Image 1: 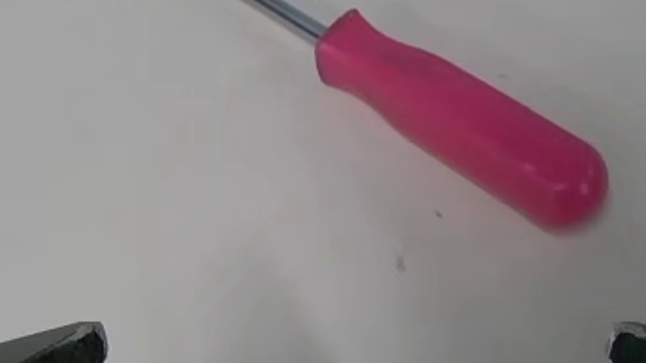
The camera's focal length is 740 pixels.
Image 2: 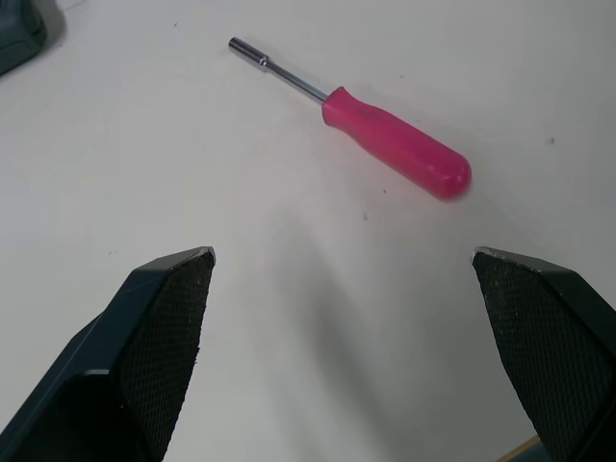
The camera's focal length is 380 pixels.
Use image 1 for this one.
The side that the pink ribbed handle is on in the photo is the right.
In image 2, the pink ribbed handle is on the right.
